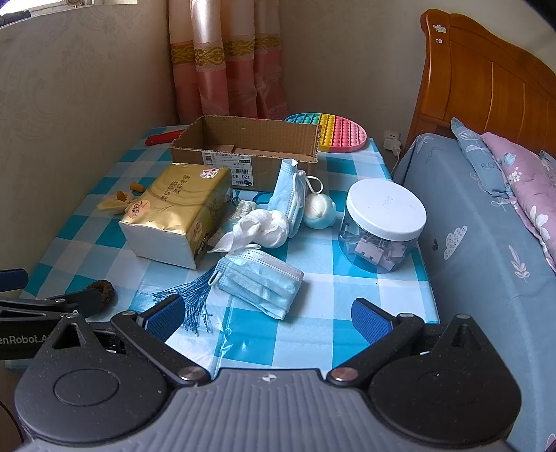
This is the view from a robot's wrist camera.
<question>Keeping the white-lidded jar visible while masking the mask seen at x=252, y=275, from which side of the image should a card slide in: left or right?</question>
<answer>left</answer>
<question>To help someone find the mask, should I tell them to look left of the white-lidded jar in the image?</question>
<answer>yes</answer>
